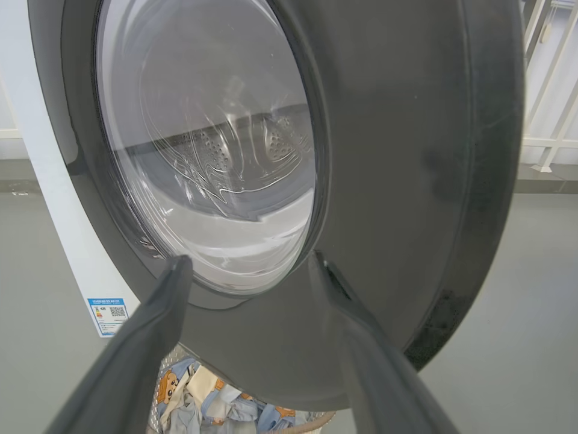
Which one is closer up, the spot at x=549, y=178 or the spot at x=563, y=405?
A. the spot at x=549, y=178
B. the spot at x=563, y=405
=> B
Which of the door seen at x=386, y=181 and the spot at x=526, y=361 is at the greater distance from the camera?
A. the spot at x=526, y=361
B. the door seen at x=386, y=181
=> A
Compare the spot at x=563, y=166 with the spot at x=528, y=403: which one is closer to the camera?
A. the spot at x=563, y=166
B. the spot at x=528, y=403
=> B
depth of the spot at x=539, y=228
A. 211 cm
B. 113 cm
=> B
